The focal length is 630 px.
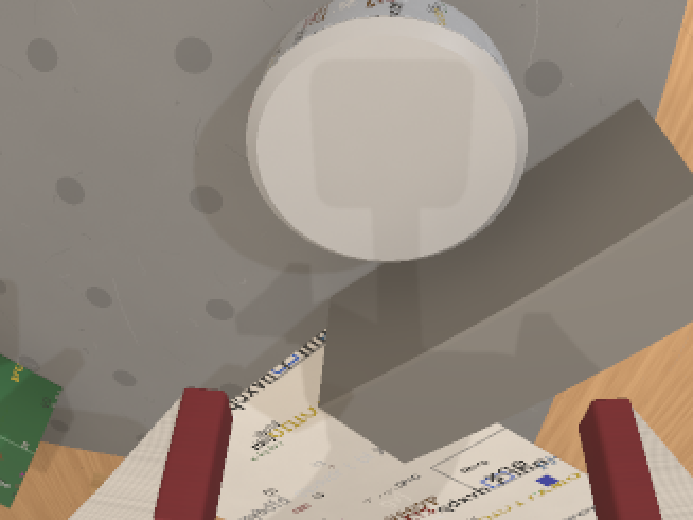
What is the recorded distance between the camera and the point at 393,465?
13.79 inches

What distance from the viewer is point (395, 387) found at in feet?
0.684

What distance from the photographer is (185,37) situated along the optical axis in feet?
0.639

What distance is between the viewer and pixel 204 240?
0.250 m

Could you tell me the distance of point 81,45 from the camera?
0.198m

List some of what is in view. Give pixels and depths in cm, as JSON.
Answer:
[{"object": "block", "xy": [530, 293], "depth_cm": 17.9}, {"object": "can", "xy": [386, 128], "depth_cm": 17.4}]
